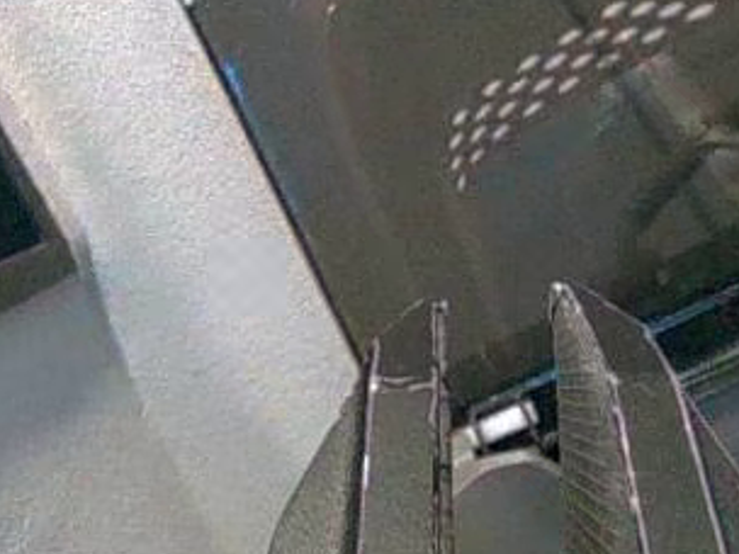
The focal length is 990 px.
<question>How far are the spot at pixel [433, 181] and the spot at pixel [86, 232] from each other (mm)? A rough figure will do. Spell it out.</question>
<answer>Two hundred seventy-nine millimetres.</answer>
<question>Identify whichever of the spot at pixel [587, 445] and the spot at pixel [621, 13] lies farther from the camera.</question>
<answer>The spot at pixel [621, 13].</answer>
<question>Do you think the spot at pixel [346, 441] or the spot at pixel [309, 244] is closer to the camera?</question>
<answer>The spot at pixel [346, 441].</answer>
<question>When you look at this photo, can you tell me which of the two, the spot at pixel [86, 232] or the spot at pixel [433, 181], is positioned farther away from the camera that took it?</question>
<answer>The spot at pixel [86, 232].</answer>
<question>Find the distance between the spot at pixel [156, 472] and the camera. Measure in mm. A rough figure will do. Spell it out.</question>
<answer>Six hundred twenty-two millimetres.</answer>
